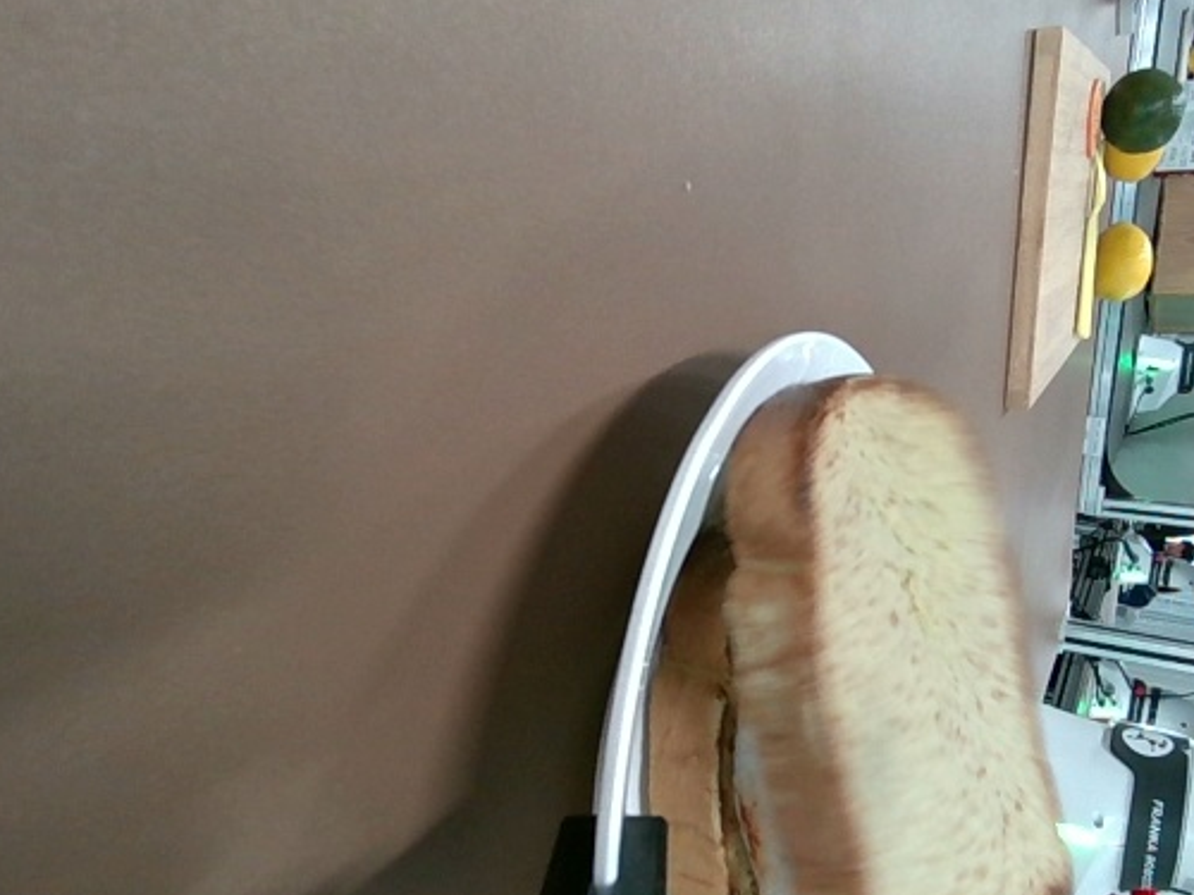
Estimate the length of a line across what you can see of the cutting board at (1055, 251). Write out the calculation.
True span ≈ 23.9 cm
Edge pixels: (1046, 385), (1072, 35)
Span in pixels = √((1072 - 1046)² + (385 - 35)²) = 351 px
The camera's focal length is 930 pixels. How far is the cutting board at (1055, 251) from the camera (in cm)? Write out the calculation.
Distance from the camera = focal length × true span / span in pixels = 930 × 23.9 / 351 = 63.3 cm
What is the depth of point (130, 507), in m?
0.098
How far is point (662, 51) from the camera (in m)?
0.182
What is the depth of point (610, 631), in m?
0.191
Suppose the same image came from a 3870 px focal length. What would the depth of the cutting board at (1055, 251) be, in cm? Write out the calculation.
Distance from the camera = focal length × true span / span in pixels = 3870 × 23.9 / 351 = 263.5 cm
